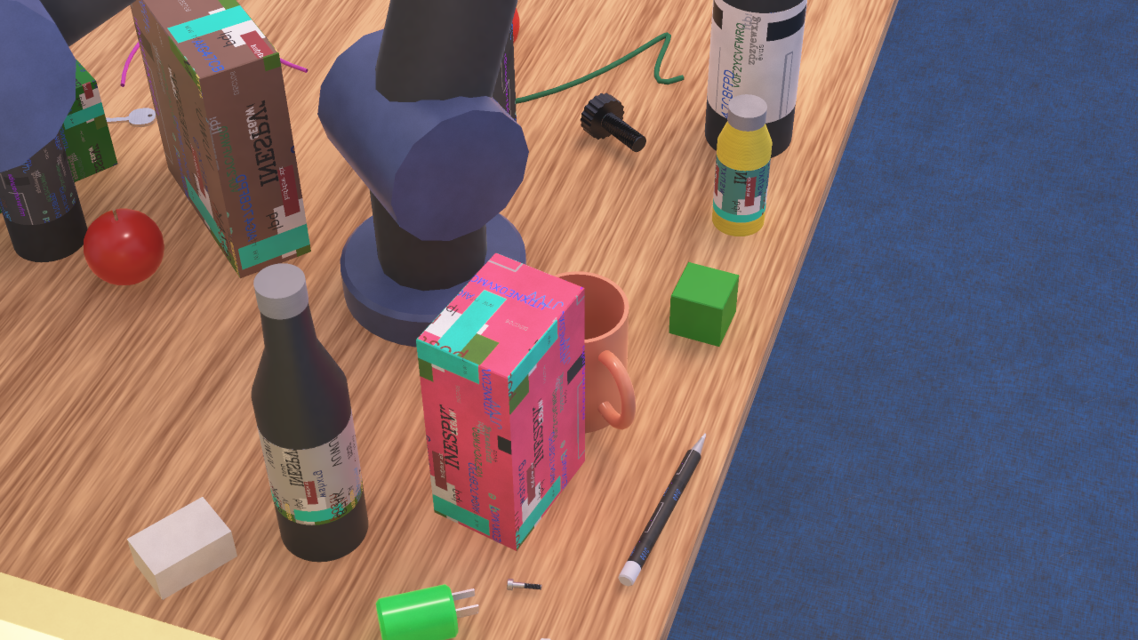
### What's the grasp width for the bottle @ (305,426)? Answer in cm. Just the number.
5.8

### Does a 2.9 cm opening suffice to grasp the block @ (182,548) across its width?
No.

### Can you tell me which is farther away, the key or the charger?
key

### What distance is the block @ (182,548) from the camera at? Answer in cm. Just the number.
106.2

